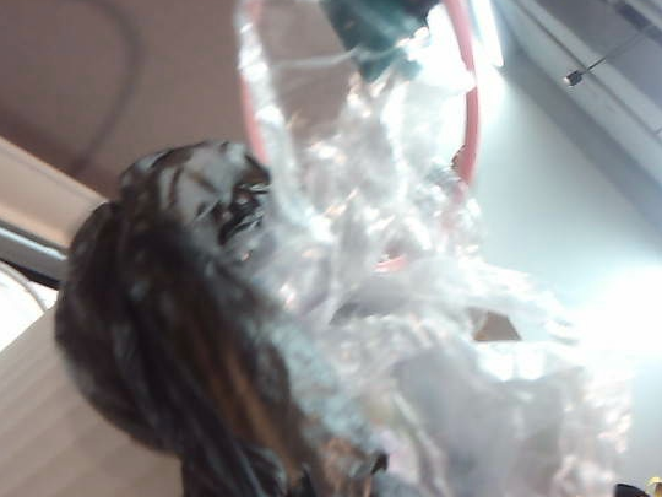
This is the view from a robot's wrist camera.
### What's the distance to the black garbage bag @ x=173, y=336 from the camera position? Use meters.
It's about 0.140 m away.

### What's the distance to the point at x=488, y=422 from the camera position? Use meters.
It's about 0.168 m away.

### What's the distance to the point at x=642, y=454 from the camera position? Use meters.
It's about 3.786 m away.

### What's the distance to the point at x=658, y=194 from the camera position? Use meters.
It's about 4.464 m away.

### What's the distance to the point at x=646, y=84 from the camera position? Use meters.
It's about 4.059 m away.

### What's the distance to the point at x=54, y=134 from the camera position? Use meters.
It's about 0.541 m away.

